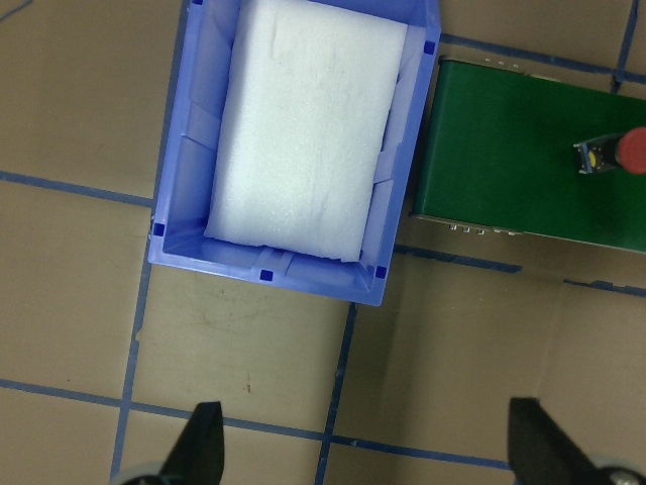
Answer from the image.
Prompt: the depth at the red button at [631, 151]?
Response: About 39.7 cm.

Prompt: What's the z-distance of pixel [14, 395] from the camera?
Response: About 54.1 cm.

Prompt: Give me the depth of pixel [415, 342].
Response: About 54.8 cm.

